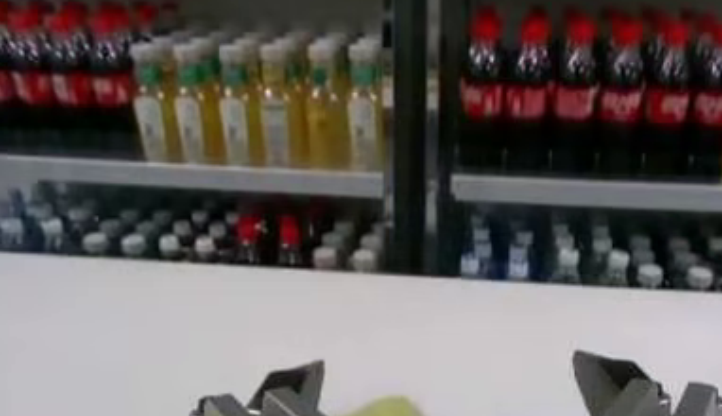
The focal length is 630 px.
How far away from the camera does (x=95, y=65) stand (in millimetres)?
1095

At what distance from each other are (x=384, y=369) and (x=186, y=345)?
0.138 m

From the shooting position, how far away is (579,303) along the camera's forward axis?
45.9cm

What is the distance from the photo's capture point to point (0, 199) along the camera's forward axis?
1.403 meters

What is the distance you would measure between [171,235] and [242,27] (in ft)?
1.408

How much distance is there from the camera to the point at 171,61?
1.119 m

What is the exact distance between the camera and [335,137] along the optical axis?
1.046 metres

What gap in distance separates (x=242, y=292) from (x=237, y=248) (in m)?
0.680

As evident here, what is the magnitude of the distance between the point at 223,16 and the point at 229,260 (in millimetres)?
510

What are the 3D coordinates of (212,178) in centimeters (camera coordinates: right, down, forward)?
(-24.1, -4.7, 107.8)

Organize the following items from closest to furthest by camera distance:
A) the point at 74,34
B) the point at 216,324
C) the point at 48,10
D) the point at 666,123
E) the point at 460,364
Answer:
the point at 460,364
the point at 216,324
the point at 666,123
the point at 74,34
the point at 48,10

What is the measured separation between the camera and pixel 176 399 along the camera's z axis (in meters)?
0.381

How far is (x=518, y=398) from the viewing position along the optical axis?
36.3 cm

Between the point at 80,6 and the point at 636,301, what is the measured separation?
1107 mm

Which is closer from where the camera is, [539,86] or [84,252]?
[539,86]

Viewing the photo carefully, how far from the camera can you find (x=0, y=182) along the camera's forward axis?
1.442 m

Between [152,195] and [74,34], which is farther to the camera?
[152,195]

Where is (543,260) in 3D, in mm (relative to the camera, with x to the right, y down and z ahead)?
(327, 93, 1087)

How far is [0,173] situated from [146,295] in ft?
2.680

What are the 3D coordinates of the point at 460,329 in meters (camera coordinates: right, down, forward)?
(0.071, 0.086, 0.435)

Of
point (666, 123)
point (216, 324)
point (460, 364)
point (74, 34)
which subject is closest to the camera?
point (460, 364)

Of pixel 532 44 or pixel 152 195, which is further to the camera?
pixel 152 195

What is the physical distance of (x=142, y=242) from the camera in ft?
3.940
